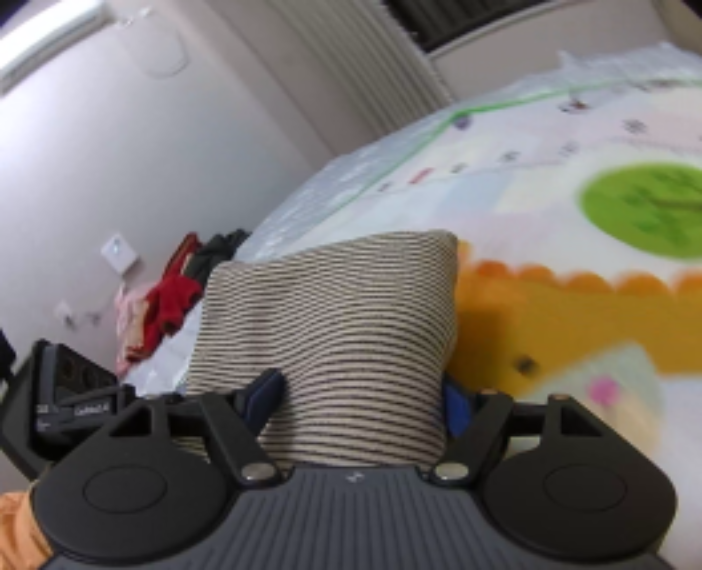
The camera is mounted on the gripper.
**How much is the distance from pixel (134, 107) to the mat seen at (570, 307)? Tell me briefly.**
approx 1.93 m

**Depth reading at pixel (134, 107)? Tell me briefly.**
Looks like 1.19 m.

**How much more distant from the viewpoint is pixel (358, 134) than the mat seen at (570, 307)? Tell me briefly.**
Approximately 1.86 m.

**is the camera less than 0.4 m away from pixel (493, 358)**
Yes.

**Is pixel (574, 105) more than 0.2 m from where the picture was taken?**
Yes.

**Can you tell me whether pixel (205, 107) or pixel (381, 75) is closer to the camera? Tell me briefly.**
Pixel (205, 107), it seems.

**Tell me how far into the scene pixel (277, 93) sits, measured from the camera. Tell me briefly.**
Roughly 1.68 m.

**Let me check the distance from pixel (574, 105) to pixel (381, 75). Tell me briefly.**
About 1.77 m apart.

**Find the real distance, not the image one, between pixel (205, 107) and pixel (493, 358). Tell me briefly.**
Roughly 1.88 m.

